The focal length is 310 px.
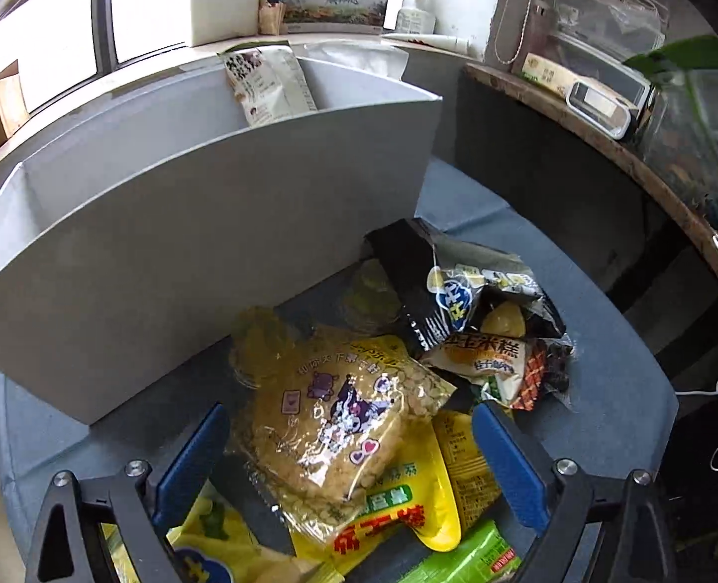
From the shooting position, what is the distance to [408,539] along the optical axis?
0.377 feet

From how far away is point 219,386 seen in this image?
6.15 inches

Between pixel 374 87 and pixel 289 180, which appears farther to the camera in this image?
pixel 374 87

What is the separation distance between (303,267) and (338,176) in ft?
0.203

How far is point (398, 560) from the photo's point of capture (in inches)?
4.21

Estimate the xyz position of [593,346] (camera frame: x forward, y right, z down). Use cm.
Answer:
(20.4, 20.3, 4.2)

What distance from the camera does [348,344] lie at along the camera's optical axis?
164mm

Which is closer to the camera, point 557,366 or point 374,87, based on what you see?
point 557,366

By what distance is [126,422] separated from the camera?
0.131m

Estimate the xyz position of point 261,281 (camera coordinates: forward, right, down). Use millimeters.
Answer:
(168, -55, -6)

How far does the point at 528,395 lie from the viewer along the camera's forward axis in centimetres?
14.0

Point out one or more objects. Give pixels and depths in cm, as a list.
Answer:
- pale packet (269,86): 21.6 cm
- small corn-cake packet (493,364): 15.1 cm

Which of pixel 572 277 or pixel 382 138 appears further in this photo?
pixel 572 277

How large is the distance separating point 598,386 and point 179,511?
27.1 centimetres

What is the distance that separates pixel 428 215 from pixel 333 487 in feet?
0.779

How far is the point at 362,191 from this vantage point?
0.175m

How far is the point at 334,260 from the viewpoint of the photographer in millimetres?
205

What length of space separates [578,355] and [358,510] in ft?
0.666
